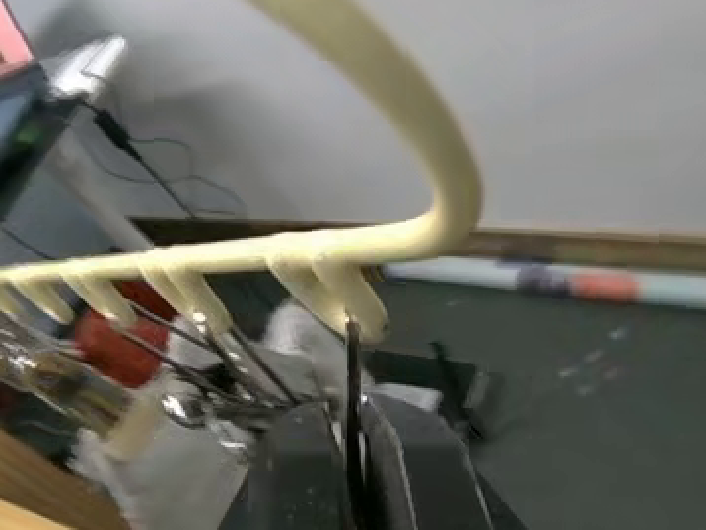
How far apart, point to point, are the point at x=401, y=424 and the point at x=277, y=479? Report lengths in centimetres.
1.8 cm.
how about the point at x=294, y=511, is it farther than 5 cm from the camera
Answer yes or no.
Yes.
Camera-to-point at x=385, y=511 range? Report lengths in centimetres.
7.6 cm.
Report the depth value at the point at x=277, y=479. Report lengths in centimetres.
7.2 cm.
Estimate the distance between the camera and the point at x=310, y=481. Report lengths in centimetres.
7.2 cm.
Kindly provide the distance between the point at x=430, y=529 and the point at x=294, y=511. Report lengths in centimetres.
1.2 cm.
